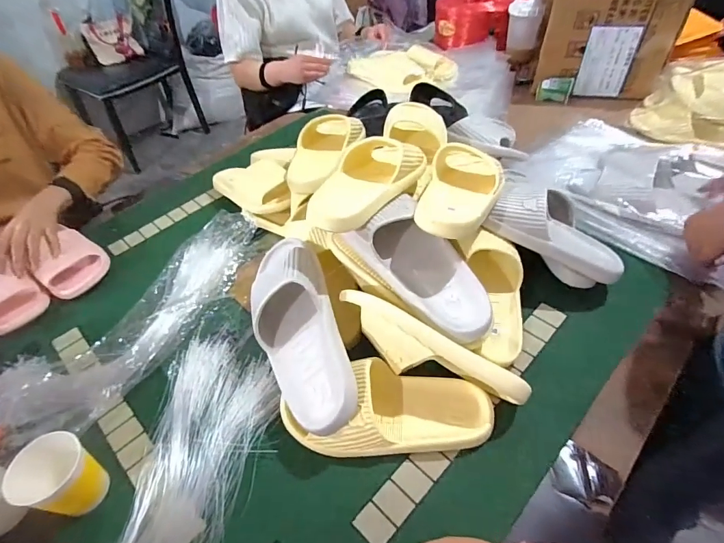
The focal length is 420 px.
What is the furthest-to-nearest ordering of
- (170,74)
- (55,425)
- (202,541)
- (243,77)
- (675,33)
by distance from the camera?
(170,74) → (243,77) → (675,33) → (55,425) → (202,541)

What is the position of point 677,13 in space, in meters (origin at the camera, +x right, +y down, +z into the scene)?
(0.670, -0.548, 0.884)

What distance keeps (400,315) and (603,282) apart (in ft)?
1.10

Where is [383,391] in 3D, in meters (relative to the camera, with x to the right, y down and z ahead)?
(0.027, 0.151, 0.526)

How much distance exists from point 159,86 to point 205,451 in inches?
95.61

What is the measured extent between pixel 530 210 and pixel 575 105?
2.390ft

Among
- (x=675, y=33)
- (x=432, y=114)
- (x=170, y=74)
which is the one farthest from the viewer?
(x=170, y=74)

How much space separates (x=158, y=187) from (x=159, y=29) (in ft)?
5.41

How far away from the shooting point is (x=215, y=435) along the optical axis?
1.652 ft

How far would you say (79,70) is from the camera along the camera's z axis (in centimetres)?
209.5

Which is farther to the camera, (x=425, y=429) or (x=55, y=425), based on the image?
(x=55, y=425)

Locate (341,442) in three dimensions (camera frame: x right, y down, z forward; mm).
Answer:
(-24, 196, 478)

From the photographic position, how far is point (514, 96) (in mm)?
1178

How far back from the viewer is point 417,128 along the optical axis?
0.66m

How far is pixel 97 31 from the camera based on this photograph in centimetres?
200.8

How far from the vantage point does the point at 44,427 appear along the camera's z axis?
21.21 inches

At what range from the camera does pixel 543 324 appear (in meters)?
0.60

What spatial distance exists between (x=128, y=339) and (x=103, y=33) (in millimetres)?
2081

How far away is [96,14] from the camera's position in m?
2.00

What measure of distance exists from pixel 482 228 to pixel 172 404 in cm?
48.3

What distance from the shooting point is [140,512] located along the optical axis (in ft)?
1.49

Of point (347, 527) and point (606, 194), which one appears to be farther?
point (606, 194)

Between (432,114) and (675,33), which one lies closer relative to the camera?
(432,114)
